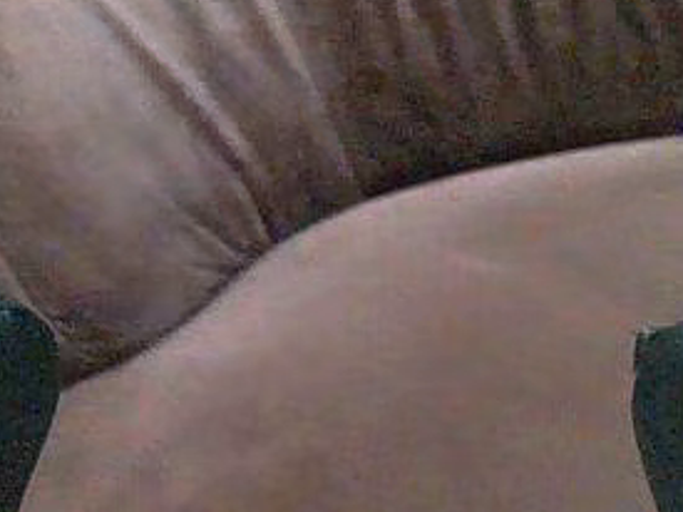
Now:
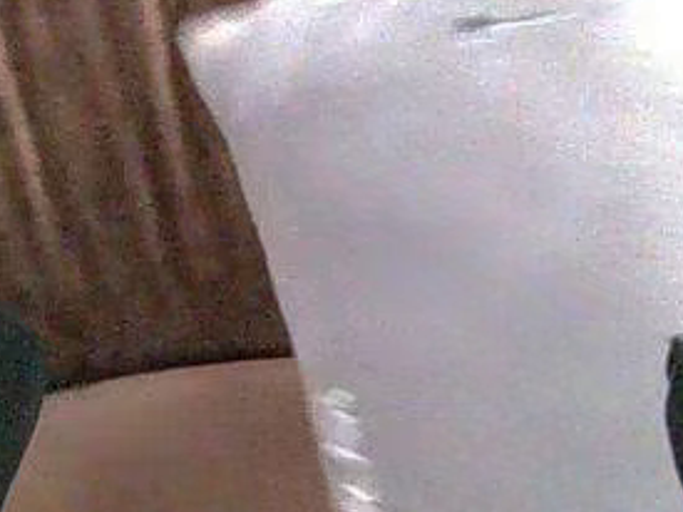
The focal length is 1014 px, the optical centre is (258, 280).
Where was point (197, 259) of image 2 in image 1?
[545, 31]
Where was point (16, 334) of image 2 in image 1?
on the gripper
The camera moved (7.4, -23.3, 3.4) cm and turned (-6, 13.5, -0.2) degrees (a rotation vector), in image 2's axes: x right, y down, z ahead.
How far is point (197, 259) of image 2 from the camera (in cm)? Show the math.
Match in image 1: (545, 31)
Lens distortion: small
With the camera's turn undone = (545, 31) rotated by (6, -13.5, 0.2) degrees = (305, -73)
Parallax in y = -73 - 259 = -332 px
Pixels from centre = -73 - 280 = -353 px
Depth = (focal length * move down - pixels from centre * move ahead) / parallax = (1014 * (-23.3) - (-353) * 3.4) / (-332) = (-23626.2 - (-1200.2)) / (-332) = -22426 / (-332) = 67.5 cm
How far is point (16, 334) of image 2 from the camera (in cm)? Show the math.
Match in image 1: it moves with the camera, so can't triangulate
Estimated depth: about 10.2 cm
